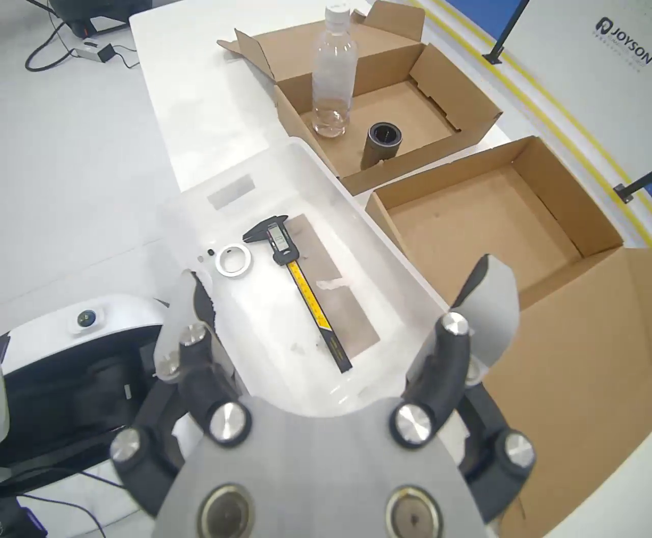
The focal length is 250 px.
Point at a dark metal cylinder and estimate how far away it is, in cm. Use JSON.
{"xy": [383, 137], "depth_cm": 37.3}
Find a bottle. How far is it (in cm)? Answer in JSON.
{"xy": [336, 58], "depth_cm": 30.7}
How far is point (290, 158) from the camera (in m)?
0.326
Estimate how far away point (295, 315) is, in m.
0.324
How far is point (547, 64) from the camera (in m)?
1.590
